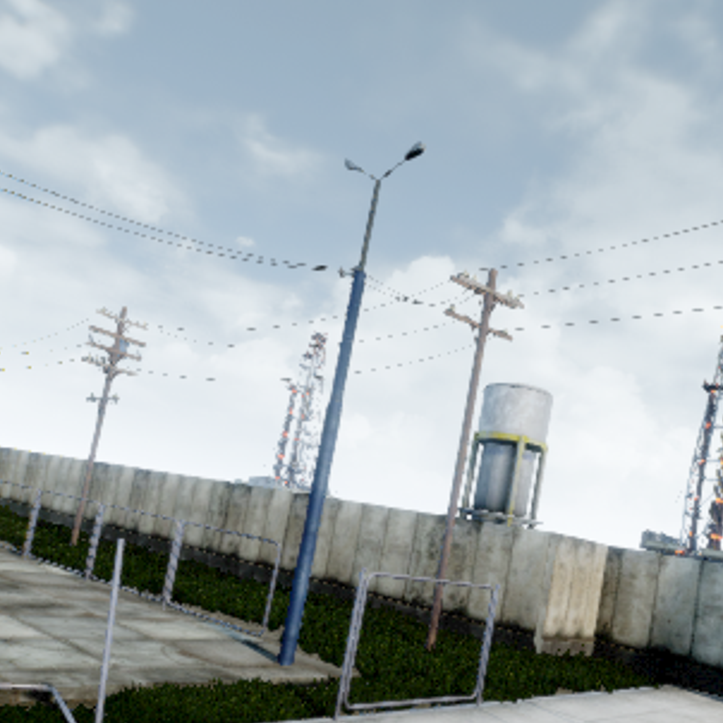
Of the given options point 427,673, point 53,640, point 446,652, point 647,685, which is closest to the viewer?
point 53,640

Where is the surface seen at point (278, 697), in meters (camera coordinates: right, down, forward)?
(-1.27, 5.30, 11.38)

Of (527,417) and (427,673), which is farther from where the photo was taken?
(527,417)

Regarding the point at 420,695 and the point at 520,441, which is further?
the point at 520,441

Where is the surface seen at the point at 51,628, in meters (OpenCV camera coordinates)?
(-5.59, 4.95, 13.65)

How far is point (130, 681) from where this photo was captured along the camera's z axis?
427 inches

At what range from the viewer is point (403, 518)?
2482cm

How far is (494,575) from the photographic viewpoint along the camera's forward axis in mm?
21913

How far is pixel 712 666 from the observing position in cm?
2014

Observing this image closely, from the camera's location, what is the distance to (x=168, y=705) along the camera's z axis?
393 inches

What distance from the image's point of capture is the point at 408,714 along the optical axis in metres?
11.6

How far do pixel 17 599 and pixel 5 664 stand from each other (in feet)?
19.3

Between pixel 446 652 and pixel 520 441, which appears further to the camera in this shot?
pixel 520 441

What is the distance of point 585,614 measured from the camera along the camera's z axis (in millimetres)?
22186

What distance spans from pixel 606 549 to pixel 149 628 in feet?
47.3

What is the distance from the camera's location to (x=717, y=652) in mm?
20186

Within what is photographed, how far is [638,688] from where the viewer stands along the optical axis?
18.4 meters

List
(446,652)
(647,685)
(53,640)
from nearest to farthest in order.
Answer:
(53,640) < (446,652) < (647,685)

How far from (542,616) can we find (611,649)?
347 cm

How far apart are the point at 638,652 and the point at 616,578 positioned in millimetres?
2288

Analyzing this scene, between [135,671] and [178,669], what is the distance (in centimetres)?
85

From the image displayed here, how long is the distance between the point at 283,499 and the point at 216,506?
13.2ft

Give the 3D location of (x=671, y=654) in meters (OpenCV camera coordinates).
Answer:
(9.04, 8.66, 20.94)
